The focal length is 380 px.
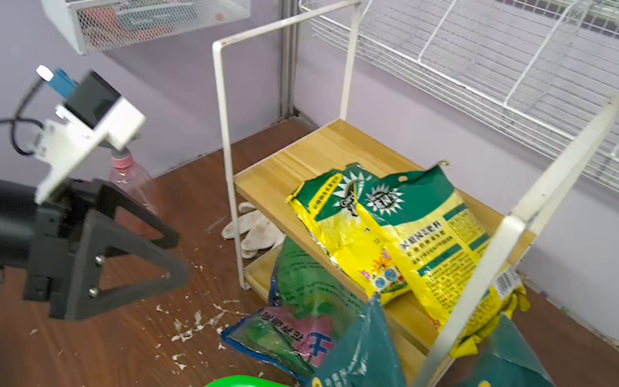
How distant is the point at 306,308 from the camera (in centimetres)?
44.9

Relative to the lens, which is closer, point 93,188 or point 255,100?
point 93,188

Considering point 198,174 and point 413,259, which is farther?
point 198,174

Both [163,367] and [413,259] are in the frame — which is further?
[163,367]

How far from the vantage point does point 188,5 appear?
0.540 meters

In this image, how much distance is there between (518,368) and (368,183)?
18.7cm

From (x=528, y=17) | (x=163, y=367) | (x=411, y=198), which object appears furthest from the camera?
(x=528, y=17)

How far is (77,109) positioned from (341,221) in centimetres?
24.0

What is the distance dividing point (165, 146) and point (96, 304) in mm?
611

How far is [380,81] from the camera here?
737mm

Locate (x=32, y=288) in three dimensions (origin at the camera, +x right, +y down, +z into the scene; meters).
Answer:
(-0.175, 0.056, 0.224)

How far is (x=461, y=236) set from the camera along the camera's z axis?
0.334 m

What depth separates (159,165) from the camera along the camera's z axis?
805mm

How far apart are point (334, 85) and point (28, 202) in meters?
0.667

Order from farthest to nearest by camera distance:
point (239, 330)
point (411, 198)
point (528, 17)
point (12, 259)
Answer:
point (528, 17)
point (239, 330)
point (411, 198)
point (12, 259)

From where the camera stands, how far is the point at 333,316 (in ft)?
1.412

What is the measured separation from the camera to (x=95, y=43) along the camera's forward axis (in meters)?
0.486

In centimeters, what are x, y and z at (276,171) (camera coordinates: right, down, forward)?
(-4.2, -2.4, 46.8)

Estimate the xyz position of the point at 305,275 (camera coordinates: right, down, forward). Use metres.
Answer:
(-0.006, 0.099, 0.475)

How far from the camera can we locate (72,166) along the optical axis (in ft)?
0.798

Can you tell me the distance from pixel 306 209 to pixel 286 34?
587 millimetres

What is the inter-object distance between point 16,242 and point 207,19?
0.430 metres

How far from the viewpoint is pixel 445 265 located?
31.5cm
